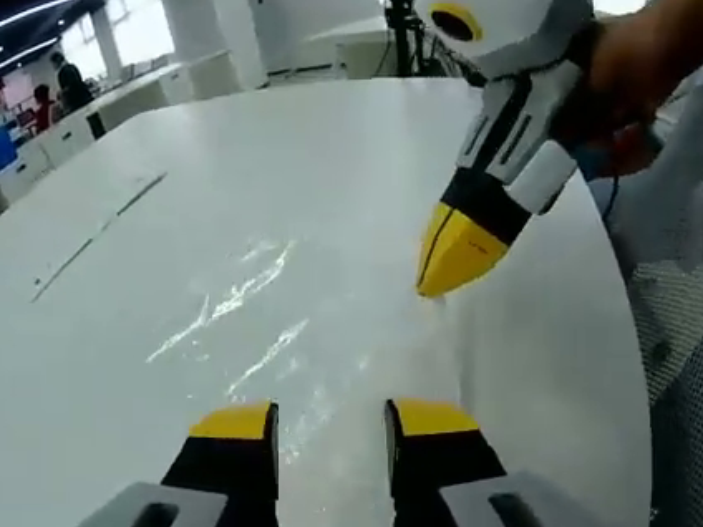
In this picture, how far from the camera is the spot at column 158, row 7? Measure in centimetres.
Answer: About 317.2 centimetres
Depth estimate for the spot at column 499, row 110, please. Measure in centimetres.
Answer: About 16.2 centimetres
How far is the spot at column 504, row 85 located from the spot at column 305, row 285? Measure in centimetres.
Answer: About 19.7 centimetres
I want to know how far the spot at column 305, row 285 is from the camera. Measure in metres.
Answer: About 0.267 metres
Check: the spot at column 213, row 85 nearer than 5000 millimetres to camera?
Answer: Yes
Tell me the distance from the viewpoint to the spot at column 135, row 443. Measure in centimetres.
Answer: About 17.5 centimetres
